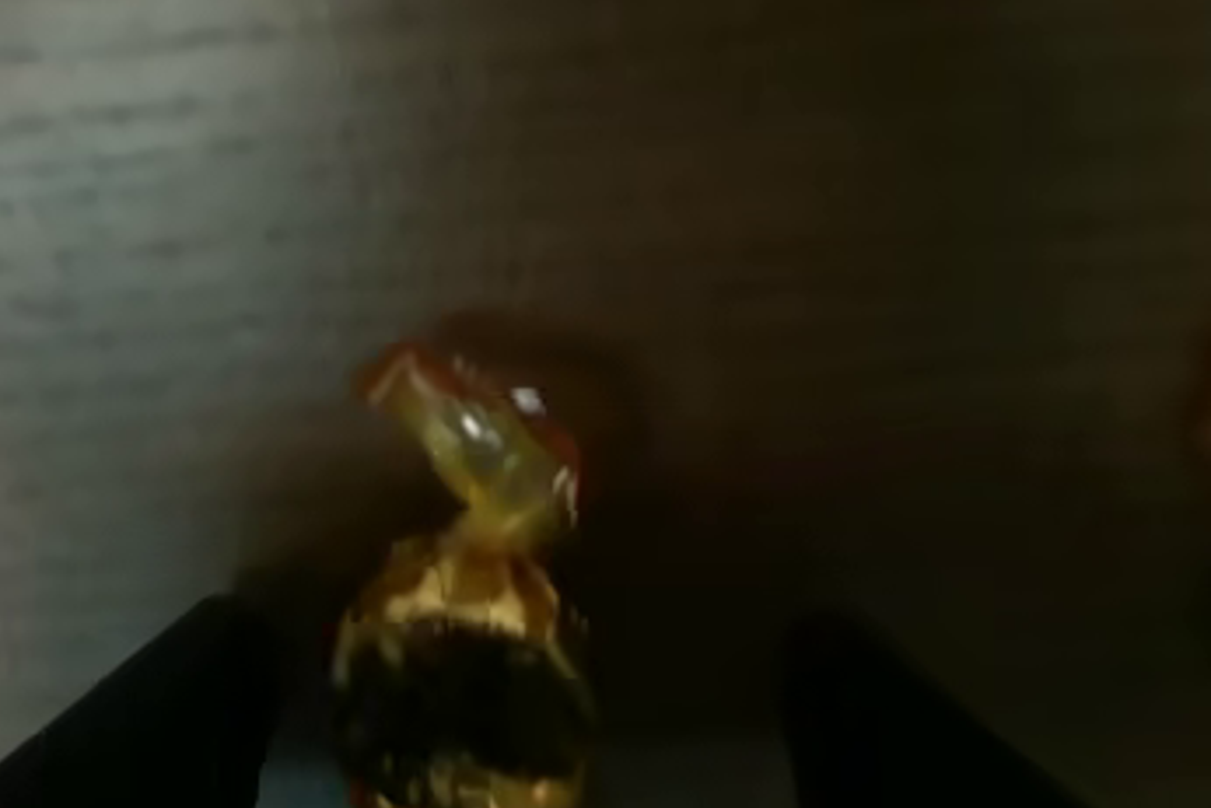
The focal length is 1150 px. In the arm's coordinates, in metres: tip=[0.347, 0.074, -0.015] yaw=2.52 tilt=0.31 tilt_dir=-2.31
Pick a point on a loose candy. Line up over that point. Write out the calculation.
Loose candy: pixel (460, 666)
Spot straight below the gripper: (543, 607)
Gap right in the image ≈ -0.007 m
Gap up in the image ≈ 0.004 m
Image right, in the arm's axes = (cos(yaw), sin(yaw)) = (cos(2.52), sin(2.52)) = (-0.813, 0.582)
Image up, in the arm's axes = (-sin(yaw), cos(yaw)) = (-0.582, -0.813)
Move = gap right * image right + gap up * image up = -0.007 * (-0.813, 0.582) + 0.004 * (-0.582, -0.813) = (0.003, -0.007) m
Target = tip + move = (0.347, 0.074) + (0.003, -0.007) = (0.350, 0.067) m
Distance to move = sqrt(0.003^2 + (-0.007)^2) = 0.008 m
Lined up before moving (within 0.02 m)? 0.008 < 0.02, so yes
